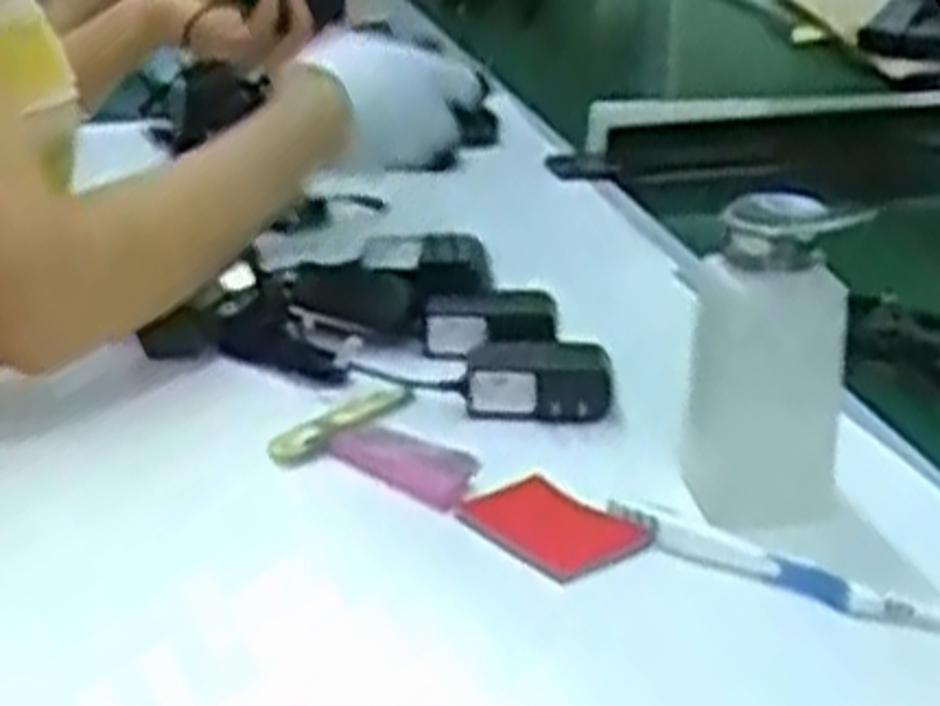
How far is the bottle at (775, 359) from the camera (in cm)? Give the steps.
Edge pixels: (788, 193), (744, 530)
True size ≈ 14.3 cm
Size in pixels = √((788 - 744)² + (530 - 193)²) = 340 px
Focal length ≈ 1510 px
Distance = focal length × true size / size in pixels = 1510 × 14.3 / 340 = 63.5 cm
